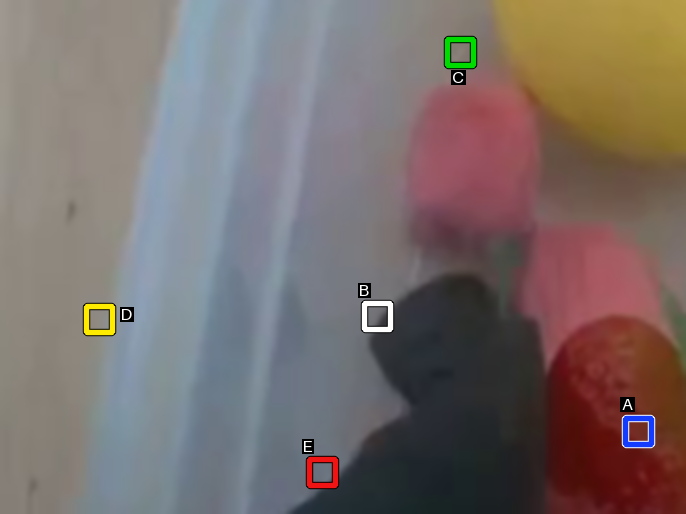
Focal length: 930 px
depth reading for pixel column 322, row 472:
16.7 centimetres
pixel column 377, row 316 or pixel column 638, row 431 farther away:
pixel column 377, row 316
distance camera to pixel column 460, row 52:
18.8 centimetres
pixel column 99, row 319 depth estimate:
17.8 centimetres
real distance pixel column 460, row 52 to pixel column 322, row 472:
8.6 centimetres
